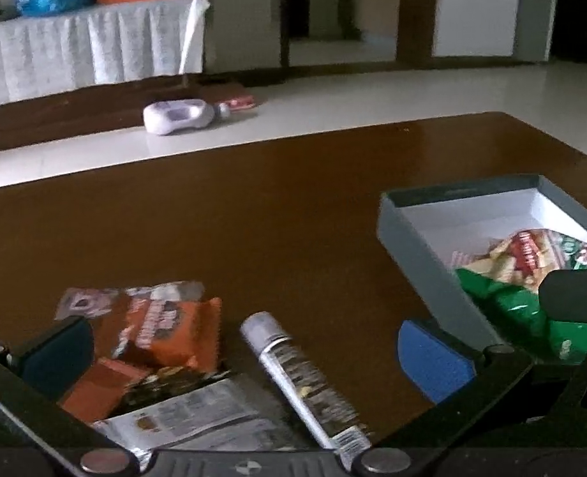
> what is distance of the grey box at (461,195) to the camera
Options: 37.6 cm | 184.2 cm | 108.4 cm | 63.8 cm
37.6 cm
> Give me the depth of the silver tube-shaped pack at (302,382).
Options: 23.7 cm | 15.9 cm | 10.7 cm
23.7 cm
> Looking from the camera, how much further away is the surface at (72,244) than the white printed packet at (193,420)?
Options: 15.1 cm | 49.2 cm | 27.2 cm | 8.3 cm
15.1 cm
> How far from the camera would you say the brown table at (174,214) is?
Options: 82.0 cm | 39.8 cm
39.8 cm
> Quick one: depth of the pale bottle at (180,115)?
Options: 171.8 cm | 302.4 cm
171.8 cm
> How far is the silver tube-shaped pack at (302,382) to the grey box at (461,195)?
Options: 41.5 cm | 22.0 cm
22.0 cm
